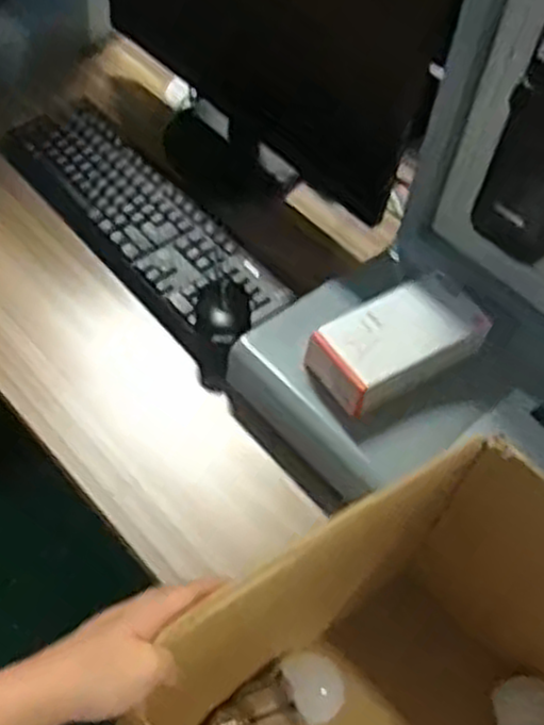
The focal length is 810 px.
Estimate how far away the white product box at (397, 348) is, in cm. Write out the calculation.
Opposite edges: (318, 385), (470, 299)
Actual span ≈ 17.0 cm
Span in pixels = √((470 − 318)² + (385 − 299)²) = 175 px
Distance = focal length × actual span ÷ span in pixels = 810 × 17.0 ÷ 175 = 78.7 cm
